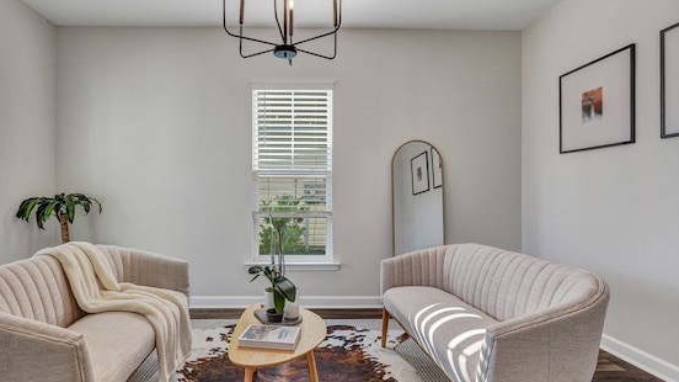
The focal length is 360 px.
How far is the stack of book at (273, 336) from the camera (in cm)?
182.1
